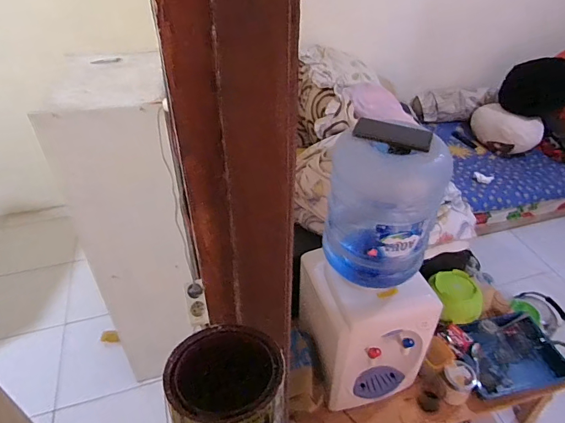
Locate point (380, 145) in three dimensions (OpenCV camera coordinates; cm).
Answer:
(21.5, -14.5, 87.1)

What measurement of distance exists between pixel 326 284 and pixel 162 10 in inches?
36.39

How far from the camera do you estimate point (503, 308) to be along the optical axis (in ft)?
4.98

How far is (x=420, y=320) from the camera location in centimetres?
111.6

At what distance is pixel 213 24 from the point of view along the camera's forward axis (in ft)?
1.05

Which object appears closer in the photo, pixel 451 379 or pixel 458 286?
pixel 451 379

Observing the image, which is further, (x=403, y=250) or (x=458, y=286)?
(x=458, y=286)

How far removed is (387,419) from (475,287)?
60.1 cm

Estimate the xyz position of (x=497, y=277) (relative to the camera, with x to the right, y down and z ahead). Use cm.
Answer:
(127.8, 39.2, 236.9)

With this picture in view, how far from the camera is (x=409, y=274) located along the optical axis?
1067mm

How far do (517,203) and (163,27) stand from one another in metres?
2.37

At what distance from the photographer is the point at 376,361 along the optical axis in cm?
113.2

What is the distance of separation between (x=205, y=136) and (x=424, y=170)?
61.4 cm

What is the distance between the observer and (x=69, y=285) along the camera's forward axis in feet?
6.64

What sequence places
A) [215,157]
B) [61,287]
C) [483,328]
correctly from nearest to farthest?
[215,157], [483,328], [61,287]

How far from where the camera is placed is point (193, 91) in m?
0.35

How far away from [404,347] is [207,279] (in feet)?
2.62

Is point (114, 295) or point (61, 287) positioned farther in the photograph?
point (61, 287)

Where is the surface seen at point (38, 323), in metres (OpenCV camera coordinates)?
(-1.119, 0.513, 1.885)

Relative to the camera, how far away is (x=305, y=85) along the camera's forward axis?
1.80 metres

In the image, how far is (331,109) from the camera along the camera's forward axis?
1544 mm

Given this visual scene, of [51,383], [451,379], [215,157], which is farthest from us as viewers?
[51,383]

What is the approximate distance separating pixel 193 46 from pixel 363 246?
70.3cm
